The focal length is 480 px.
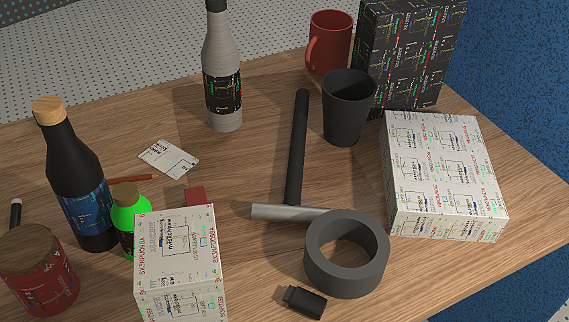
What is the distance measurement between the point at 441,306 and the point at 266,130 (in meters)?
0.394

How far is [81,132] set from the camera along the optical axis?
0.807m

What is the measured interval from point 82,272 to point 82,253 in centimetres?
3.1

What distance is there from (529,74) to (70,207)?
0.796 m

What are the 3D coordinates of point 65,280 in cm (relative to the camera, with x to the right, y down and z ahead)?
(-25.5, 14.0, 55.6)

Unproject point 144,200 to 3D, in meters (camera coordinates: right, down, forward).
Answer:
(-0.173, 0.049, 0.589)

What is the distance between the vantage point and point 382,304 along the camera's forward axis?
23.62 inches

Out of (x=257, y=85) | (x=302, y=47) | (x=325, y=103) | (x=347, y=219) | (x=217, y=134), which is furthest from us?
(x=302, y=47)

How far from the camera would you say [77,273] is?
2.031ft

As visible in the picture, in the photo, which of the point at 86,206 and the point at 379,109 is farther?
the point at 379,109

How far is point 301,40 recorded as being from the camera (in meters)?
2.600

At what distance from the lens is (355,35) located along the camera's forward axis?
77.7 cm

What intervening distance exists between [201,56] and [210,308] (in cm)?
43.2

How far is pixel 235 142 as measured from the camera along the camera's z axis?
79.9 cm

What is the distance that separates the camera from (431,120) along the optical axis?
2.517 ft

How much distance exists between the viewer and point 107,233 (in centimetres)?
62.4

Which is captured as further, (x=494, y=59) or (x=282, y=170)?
(x=494, y=59)
